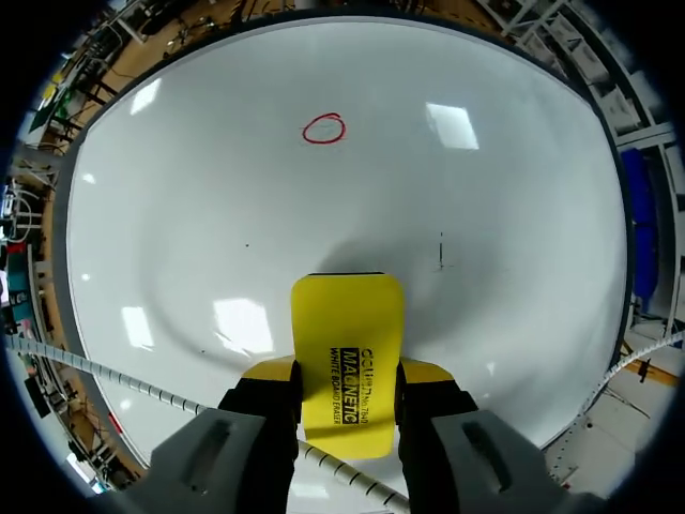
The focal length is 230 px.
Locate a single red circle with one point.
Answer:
(323,130)

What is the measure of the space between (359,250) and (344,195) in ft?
0.112

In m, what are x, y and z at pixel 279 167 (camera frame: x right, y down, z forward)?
(-0.043, -0.060, 0.129)

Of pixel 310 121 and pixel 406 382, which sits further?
pixel 310 121

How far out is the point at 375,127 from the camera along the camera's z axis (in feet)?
0.426

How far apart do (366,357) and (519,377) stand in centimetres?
17.8

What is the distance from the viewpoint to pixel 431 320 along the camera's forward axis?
0.451 ft

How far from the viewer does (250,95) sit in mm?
125

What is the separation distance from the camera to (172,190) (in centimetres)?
12.6

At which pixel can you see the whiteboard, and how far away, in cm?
(193, 214), 12.8 cm

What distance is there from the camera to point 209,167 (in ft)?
0.416

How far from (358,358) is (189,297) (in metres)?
0.125

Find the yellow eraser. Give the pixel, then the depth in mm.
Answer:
(348, 359), 86 mm

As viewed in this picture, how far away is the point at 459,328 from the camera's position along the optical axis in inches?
5.46

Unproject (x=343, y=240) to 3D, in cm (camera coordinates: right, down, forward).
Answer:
(-0.3, -1.3, 13.3)

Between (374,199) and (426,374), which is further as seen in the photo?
(374,199)

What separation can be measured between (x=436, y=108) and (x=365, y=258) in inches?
4.92

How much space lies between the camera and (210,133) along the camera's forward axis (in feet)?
0.410

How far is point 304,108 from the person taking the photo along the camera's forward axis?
0.127 meters
